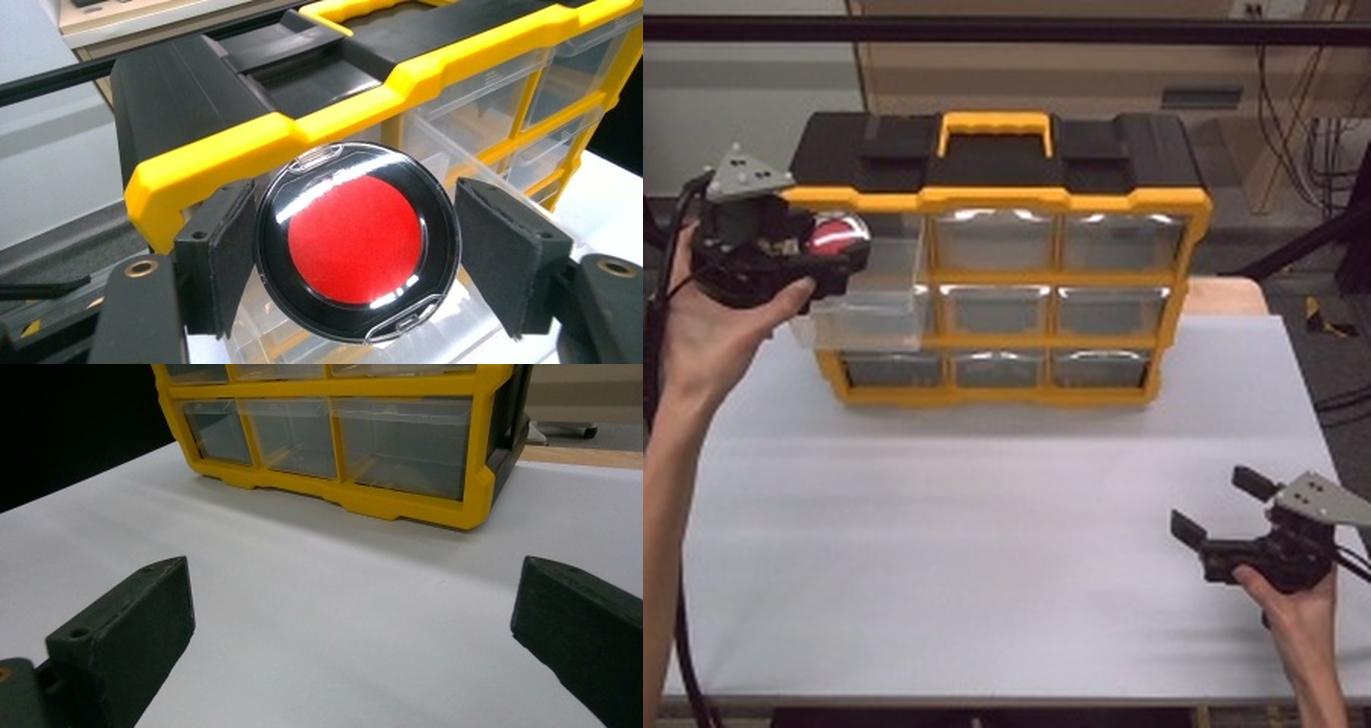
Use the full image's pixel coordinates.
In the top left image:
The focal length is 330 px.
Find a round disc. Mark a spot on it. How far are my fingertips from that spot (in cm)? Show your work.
Where the fingertips would meet: at (350, 204), depth ≈ 11.4 cm
Round disc: at (357, 241), depth ≈ 8.2 cm
Ahead = object depth − fingertip depth = 8.2 − 11.4 = -3.2 cm
Right of the fingertips ≈ -0.1 cm
Down from the fingertips ≈ 0.7 cm
Straight-line distance = √(ahead² + right² + down²) = √((-3.2)² + (-0.1)² + 0.7²) = 3.3 cm
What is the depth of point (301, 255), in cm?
8.0
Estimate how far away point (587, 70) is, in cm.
27.5
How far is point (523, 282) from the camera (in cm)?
7.1
